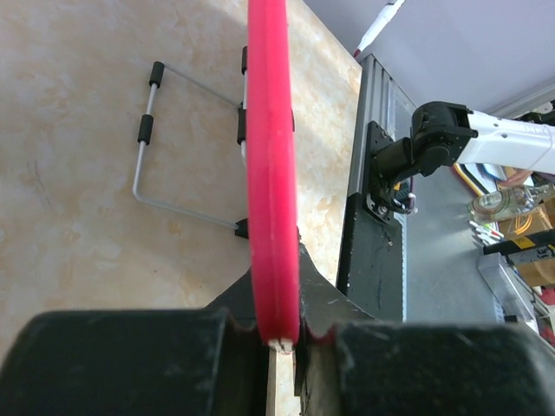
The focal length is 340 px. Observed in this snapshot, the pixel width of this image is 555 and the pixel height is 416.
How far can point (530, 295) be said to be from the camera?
0.821 meters

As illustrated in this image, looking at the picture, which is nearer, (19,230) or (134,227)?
(19,230)

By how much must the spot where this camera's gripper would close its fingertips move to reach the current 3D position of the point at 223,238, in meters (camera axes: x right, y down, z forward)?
(-0.057, 0.010, 0.175)

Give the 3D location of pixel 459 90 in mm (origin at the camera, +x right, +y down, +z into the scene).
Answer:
(404, -269, 764)

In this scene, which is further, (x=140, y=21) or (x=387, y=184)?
(x=387, y=184)

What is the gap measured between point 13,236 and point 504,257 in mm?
830

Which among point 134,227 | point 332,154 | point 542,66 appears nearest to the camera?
point 134,227

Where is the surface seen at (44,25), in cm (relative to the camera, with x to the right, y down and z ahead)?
(-19.3, -14.9, 27.3)

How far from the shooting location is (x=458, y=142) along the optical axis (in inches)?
17.78

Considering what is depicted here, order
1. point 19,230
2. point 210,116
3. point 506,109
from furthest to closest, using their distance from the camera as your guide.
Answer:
point 506,109 > point 210,116 > point 19,230

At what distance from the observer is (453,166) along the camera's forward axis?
827 millimetres

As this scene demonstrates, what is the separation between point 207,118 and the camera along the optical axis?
1.179 feet

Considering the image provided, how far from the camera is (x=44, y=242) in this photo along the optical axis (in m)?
0.226

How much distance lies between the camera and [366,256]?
1.532 feet

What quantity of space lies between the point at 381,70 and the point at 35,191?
704mm

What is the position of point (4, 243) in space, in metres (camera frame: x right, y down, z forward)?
(-0.175, 0.022, 0.211)

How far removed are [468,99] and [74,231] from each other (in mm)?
837

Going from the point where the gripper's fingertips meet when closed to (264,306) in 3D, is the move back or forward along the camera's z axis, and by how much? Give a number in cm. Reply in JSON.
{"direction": "back", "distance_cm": 9.2}

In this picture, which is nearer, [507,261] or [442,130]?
[442,130]

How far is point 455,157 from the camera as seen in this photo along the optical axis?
472mm

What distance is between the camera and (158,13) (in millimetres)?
361

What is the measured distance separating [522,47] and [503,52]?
0.032m

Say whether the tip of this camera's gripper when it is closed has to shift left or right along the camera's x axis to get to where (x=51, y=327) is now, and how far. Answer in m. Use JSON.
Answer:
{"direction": "left", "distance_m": 0.024}

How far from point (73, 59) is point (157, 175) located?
117 mm

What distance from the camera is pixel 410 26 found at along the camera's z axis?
2.211 feet

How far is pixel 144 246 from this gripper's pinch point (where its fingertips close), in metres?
0.165

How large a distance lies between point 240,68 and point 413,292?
40.9cm
